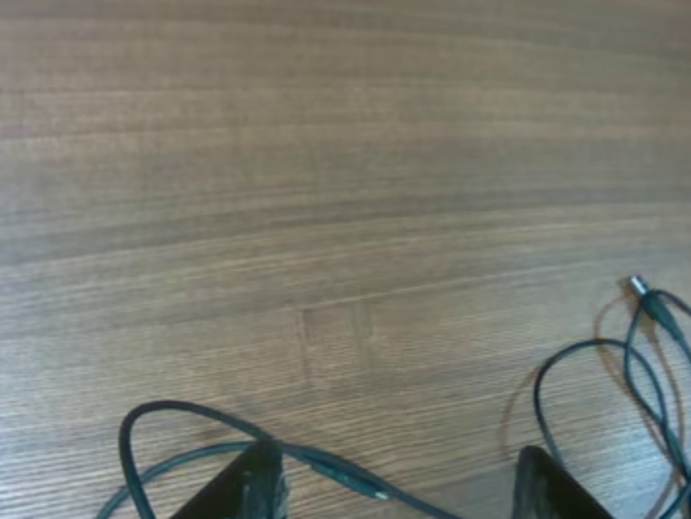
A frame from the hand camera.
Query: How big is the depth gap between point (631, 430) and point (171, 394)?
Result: 5.9 centimetres
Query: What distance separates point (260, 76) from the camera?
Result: 38.3 centimetres
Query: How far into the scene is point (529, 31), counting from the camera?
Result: 46.0 centimetres
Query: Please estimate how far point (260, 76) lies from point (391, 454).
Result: 23.1 centimetres
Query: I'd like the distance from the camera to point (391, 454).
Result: 32.7 centimetres
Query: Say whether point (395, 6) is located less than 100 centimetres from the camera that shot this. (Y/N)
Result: Y
